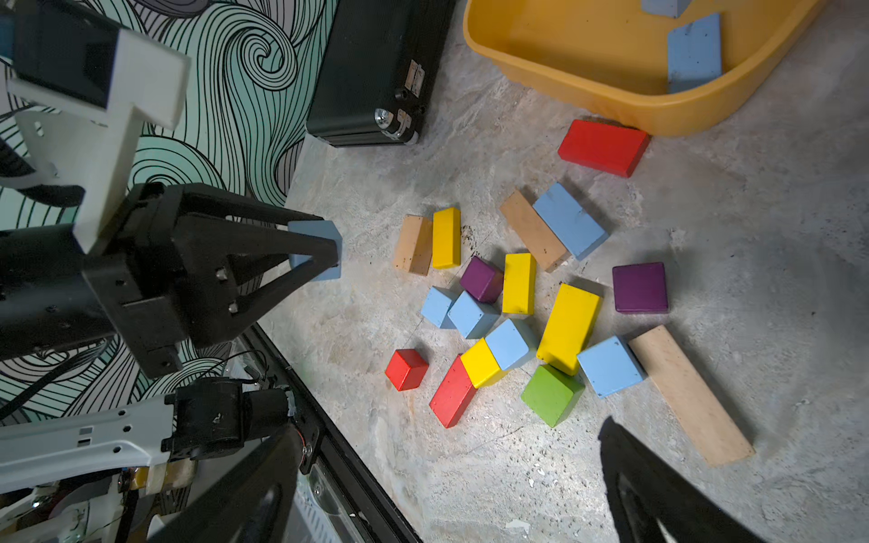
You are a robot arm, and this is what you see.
[request] Is the wooden brick at [412, 259] more than 10 centimetres wide, edge to edge? Yes or no?
[reply] No.
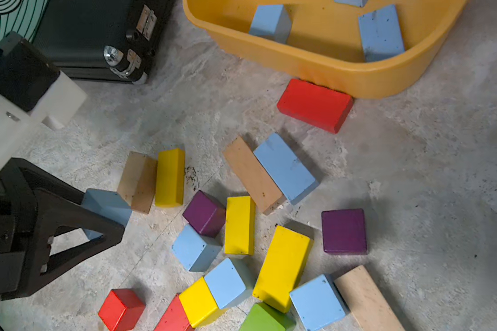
[request] Is the red brick at [311, 103] more than 6.1 centimetres wide, edge to edge? Yes or no?
[reply] No.
